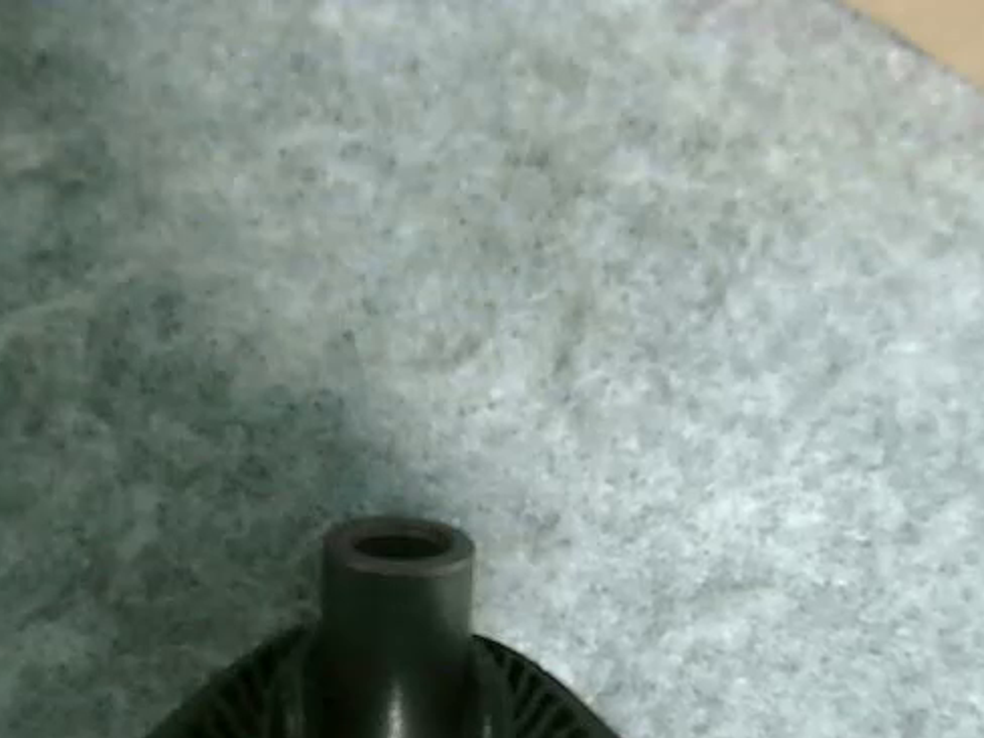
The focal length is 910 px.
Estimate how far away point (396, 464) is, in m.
0.130
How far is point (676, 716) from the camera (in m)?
0.137
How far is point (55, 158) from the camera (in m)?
0.125
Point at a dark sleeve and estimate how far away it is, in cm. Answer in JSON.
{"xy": [402, 593], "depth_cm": 10.2}
